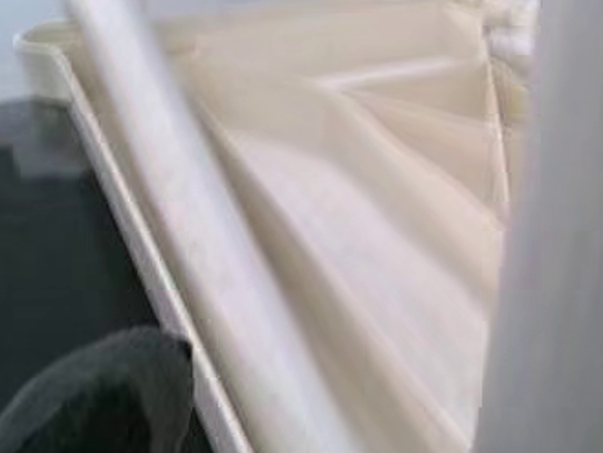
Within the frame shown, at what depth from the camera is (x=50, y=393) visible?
3.12 inches

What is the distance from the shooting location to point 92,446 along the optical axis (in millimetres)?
75

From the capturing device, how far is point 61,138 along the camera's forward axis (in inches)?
16.30

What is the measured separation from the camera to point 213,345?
21.5cm

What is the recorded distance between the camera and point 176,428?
0.300 feet

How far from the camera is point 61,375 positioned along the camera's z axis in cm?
8.4

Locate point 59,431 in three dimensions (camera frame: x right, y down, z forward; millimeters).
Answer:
(-23, 20, 73)

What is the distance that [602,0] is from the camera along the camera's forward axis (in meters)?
0.08

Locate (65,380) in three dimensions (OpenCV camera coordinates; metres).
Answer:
(-0.025, 0.017, 0.082)

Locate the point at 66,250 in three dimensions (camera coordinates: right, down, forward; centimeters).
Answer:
(-9.7, 1.1, 32.1)

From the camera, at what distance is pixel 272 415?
186 millimetres

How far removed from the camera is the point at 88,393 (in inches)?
3.08
